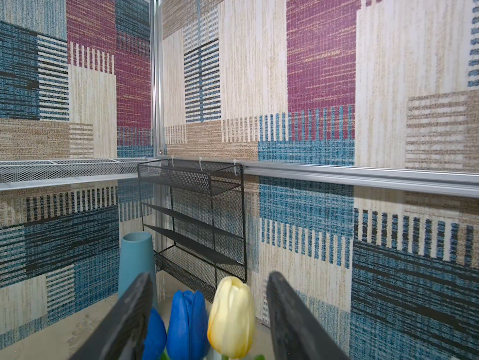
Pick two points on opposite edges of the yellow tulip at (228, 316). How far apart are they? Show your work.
Physical size ≈ 3.1 cm
Edge pixels: (209, 313), (254, 321)
Size in the image = sqrt((254 - 209)^2 + (321 - 313)^2) = 46 px
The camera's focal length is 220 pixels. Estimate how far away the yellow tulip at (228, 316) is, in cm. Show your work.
Depth = focal length * physical size / size in the image = 220 * 3.1 / 46 = 14.8 cm
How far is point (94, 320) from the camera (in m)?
0.583
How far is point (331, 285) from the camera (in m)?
0.479
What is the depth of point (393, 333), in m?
0.409
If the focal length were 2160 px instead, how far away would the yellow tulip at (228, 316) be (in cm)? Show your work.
Depth = focal length * physical size / size in the image = 2160 * 3.1 / 46 = 145.6 cm
